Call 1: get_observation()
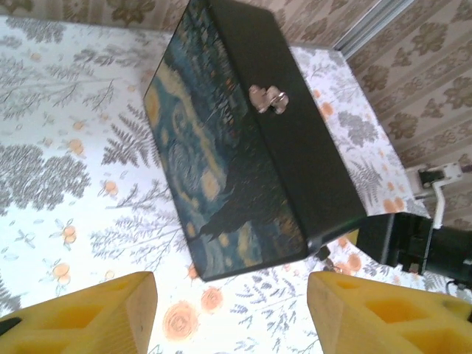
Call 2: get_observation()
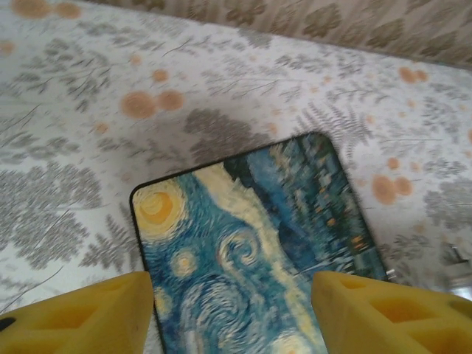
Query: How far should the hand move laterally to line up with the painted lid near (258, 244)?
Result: right 0.014 meters
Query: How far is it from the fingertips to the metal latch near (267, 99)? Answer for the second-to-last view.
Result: 0.158 meters
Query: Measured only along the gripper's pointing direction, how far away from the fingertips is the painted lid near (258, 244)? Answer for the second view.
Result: 0.114 meters
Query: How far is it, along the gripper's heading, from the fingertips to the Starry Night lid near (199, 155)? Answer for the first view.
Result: 0.191 meters
